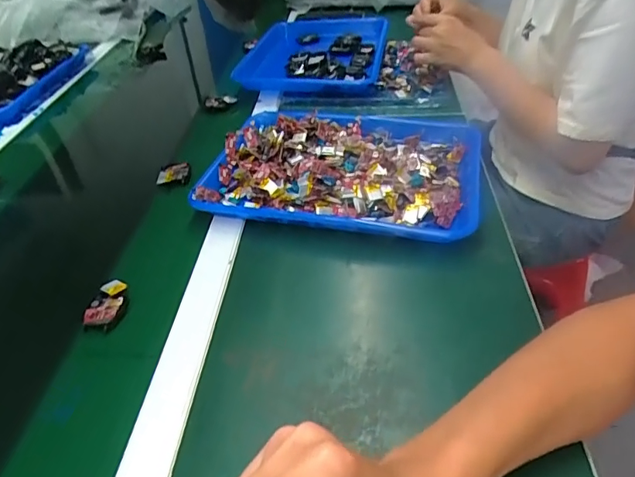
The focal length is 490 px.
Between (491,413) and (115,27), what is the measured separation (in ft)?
3.883

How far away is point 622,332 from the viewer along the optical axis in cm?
34.9

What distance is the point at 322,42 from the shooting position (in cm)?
102.5

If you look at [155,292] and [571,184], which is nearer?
[155,292]

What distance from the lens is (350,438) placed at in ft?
1.212

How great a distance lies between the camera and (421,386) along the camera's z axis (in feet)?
1.315

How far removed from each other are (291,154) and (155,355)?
0.996 ft

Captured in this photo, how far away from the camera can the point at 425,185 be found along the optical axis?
578 mm

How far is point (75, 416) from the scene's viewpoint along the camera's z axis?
396 millimetres

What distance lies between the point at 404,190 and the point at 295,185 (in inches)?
5.23

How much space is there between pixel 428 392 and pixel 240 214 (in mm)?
287

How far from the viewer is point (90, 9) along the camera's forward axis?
1.090 meters

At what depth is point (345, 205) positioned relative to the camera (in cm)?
54.9

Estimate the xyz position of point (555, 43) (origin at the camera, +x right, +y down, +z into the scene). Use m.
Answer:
(0.340, -0.278, 0.695)

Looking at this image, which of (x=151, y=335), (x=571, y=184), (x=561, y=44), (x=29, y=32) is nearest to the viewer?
(x=151, y=335)

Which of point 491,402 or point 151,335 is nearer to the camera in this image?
point 491,402

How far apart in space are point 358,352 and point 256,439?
111 millimetres

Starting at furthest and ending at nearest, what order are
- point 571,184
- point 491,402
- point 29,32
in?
point 29,32
point 571,184
point 491,402

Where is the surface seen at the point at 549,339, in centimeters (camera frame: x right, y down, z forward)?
(17.4, 7.6, 36.5)

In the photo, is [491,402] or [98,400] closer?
[491,402]

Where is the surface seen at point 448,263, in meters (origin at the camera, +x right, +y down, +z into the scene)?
(0.134, 0.026, 0.496)

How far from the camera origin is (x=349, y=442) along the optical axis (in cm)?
36.8

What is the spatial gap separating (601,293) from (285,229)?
1201 millimetres
